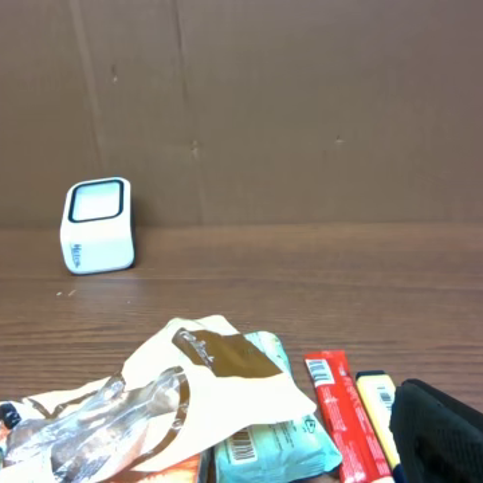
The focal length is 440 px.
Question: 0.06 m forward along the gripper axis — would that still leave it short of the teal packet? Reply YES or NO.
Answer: YES

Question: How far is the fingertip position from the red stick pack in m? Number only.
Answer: 0.247

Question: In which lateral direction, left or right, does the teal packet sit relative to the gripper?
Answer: right

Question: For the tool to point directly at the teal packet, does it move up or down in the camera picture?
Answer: down

